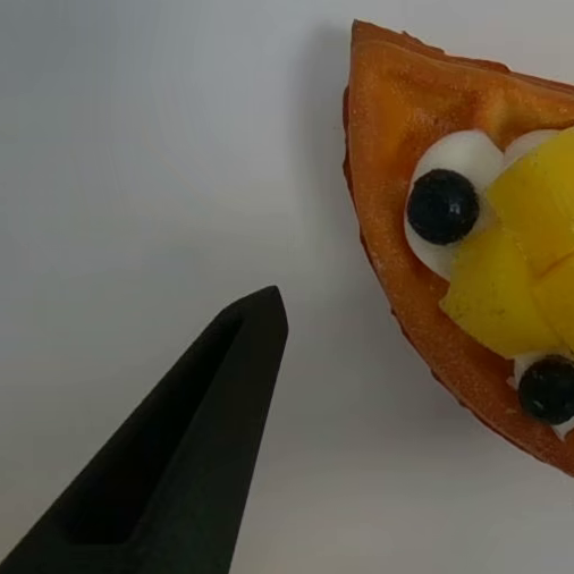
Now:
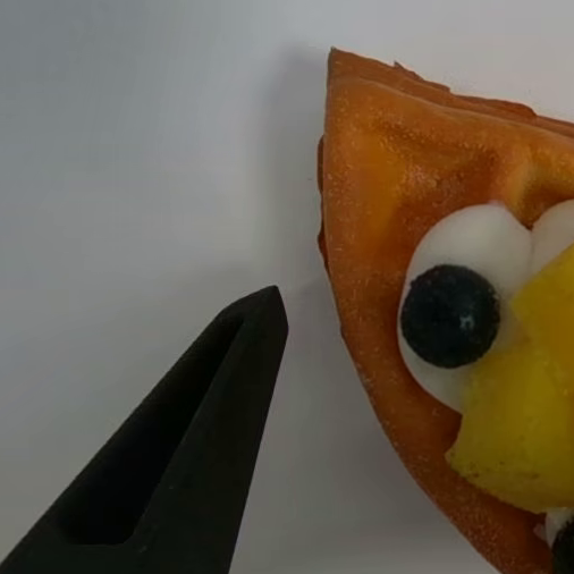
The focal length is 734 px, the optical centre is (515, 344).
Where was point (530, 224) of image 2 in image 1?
[503, 148]
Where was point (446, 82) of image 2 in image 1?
[441, 47]
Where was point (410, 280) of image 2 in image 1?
[413, 184]
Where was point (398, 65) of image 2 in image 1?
[405, 33]
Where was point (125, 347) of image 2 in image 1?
[184, 265]
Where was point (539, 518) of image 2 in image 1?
[509, 367]
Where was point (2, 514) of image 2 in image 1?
[82, 401]
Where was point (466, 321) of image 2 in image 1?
[454, 206]
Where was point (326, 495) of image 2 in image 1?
[343, 386]
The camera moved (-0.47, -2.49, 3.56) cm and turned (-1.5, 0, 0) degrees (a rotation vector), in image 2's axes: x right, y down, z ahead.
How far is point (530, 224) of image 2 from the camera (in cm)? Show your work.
Same point in image 1: (503, 148)
Lens distortion: small
With the camera's turn undone = (503, 148) rotated by (1.5, 0, 0) degrees = (503, 127)
Parallax in y = 127 - 224 = -97 px
Pixels from centre = 127 - 344 = -217 px
Depth = (focal length · move down - pixels from centre · move ahead) / parallax = (734 · (-2.49) - (-217) · 3.56) / (-97) = (-1827.66 - (-772.52)) / (-97) = -1055.14 / (-97) = 10.9 cm
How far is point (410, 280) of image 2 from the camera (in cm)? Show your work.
Same point in image 1: (413, 184)
Lens distortion: small
With the camera's turn undone = (413, 184) rotated by (1.5, 0, 0) degrees = (412, 164)
Parallax in y = 164 - 280 = -116 px
Pixels from centre = 164 - 344 = -180 px
Depth = (focal length · move down - pixels from centre · move ahead) / parallax = (734 · (-2.49) - (-180) · 3.56) / (-116) = (-1827.66 - (-640.8)) / (-116) = -1186.86 / (-116) = 10.2 cm
